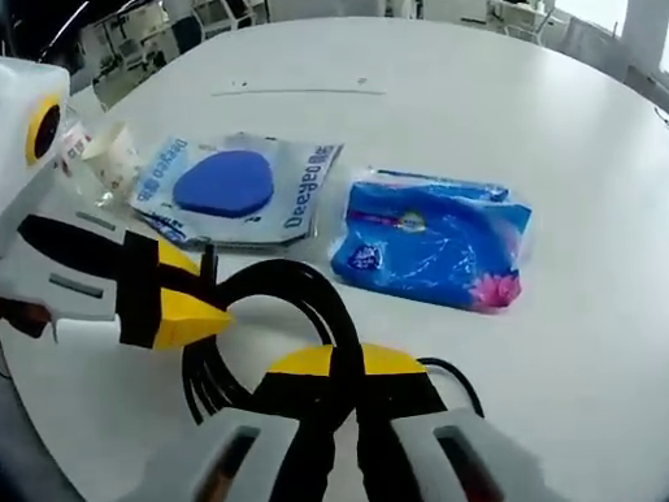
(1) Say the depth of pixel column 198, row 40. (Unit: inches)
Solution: 89.1 in
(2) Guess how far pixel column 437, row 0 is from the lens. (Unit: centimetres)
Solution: 167.9 cm
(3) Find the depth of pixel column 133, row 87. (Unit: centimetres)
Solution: 290.1 cm
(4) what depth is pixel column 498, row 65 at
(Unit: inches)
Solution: 14.6 in
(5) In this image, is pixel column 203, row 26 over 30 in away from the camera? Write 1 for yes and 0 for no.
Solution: 1
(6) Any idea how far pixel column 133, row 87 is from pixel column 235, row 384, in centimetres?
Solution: 495.4 cm
